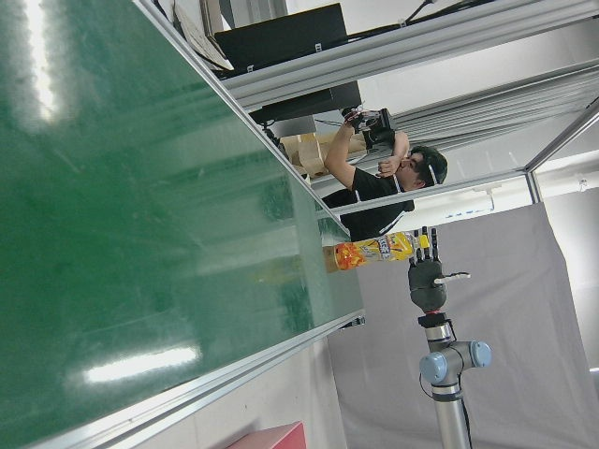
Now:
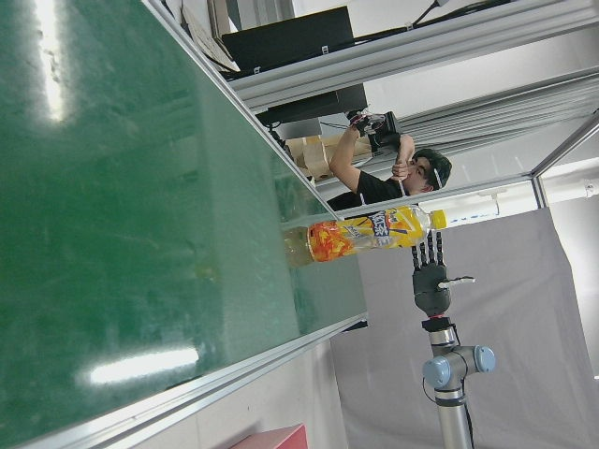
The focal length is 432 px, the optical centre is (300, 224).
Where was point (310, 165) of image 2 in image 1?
[305, 162]
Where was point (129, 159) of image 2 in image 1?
[122, 160]
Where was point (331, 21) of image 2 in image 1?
[324, 19]
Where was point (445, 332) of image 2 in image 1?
[442, 328]
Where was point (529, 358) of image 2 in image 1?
[525, 352]
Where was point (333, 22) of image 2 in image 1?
[326, 20]
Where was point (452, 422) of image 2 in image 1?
[449, 417]
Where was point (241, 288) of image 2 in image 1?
[238, 288]
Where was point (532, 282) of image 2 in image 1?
[527, 277]
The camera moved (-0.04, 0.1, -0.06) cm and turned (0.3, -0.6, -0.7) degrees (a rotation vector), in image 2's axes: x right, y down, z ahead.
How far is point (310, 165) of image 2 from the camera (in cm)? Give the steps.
Match in image 1: (305, 162)
Lens distortion: small
Corrected for the turn = (305, 162) rotated by (-0.3, 0.6, 0.7) degrees = (310, 164)
Parallax in y = 164 − 165 = -1 px, too small to triangulate
Depth by eye ≈ 206.5 cm
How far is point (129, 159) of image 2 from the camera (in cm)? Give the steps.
Match in image 1: (122, 160)
Lens distortion: small
Corrected for the turn = (122, 160) rotated by (-0.3, 0.6, 0.7) degrees = (128, 160)
Parallax in x = 128 − 129 = -1 px, too small to triangulate
Depth by eye ≈ 23.9 cm
